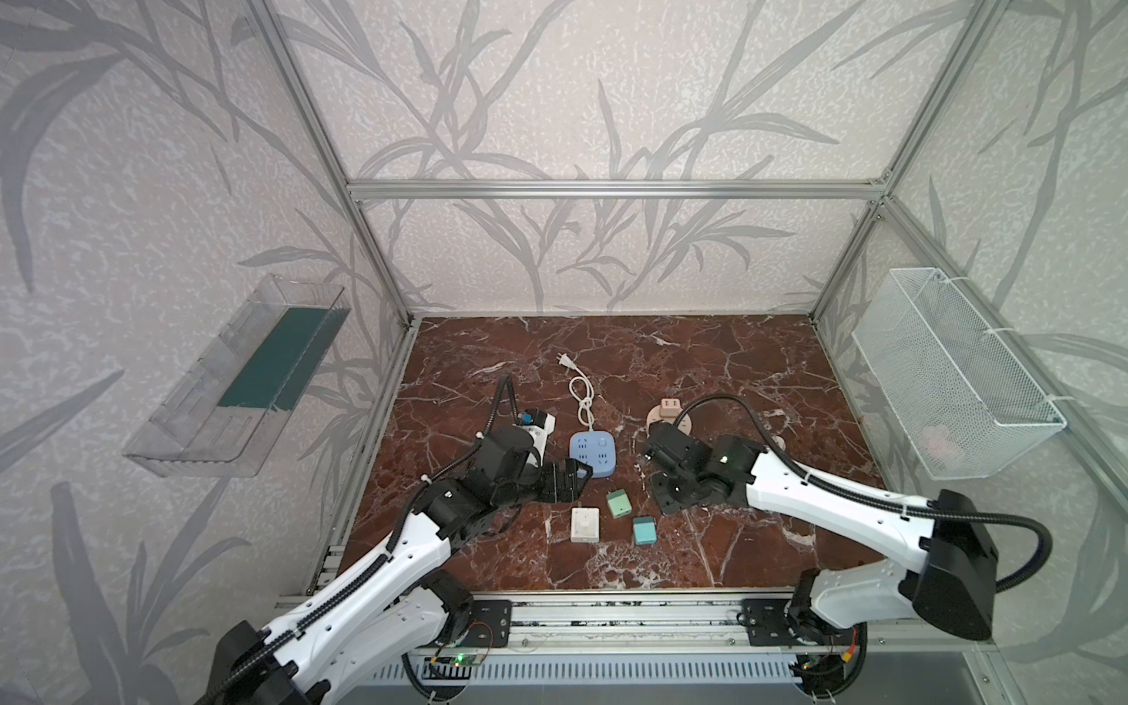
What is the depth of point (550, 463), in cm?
67.4
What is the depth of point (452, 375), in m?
1.112
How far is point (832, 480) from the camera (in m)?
0.489
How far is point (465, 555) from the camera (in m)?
0.831
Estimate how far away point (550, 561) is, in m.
0.824
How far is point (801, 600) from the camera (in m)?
0.654
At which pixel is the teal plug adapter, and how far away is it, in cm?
(645, 529), 83.9 cm
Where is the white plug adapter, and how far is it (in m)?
(585, 524), 0.839 m
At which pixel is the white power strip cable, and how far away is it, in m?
(581, 388), 1.081 m
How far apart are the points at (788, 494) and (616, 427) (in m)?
0.538
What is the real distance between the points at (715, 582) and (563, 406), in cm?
48.7
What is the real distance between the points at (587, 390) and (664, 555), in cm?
40.7
